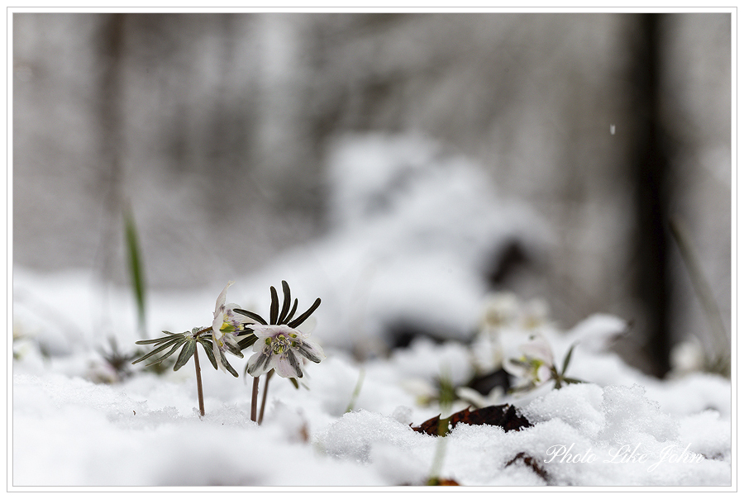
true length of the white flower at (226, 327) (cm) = 2.0
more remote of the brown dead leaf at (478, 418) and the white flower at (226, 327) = brown dead leaf
